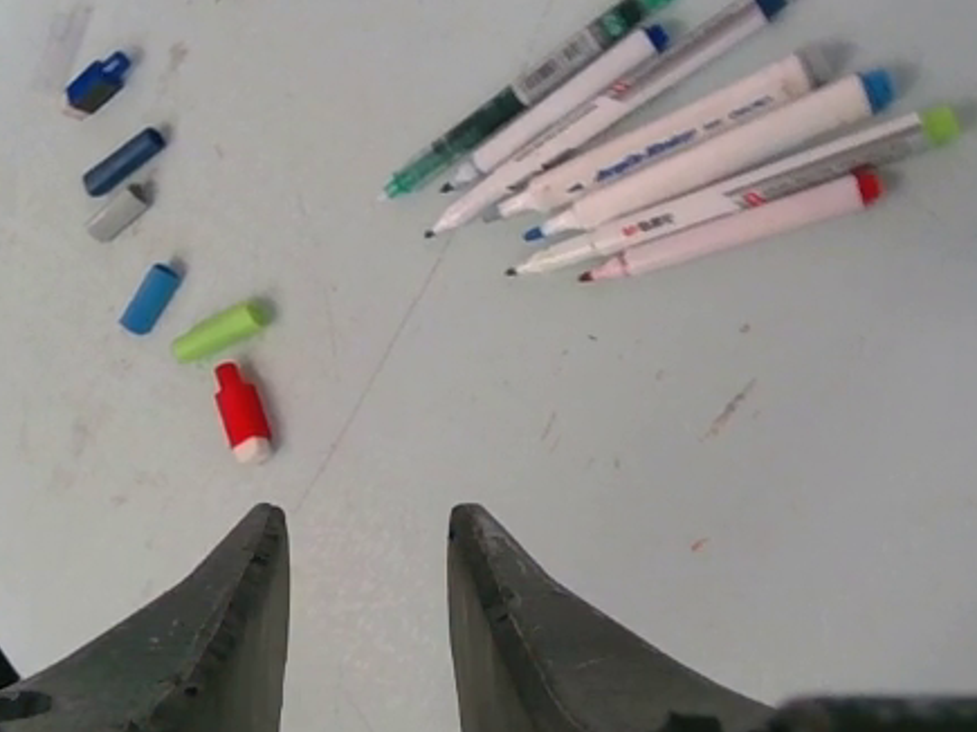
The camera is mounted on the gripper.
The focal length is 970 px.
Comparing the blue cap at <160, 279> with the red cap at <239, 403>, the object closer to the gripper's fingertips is the red cap.
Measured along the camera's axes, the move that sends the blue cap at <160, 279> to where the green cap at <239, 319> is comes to 3.6 cm to the right, 1.9 cm down and 2.7 cm back.
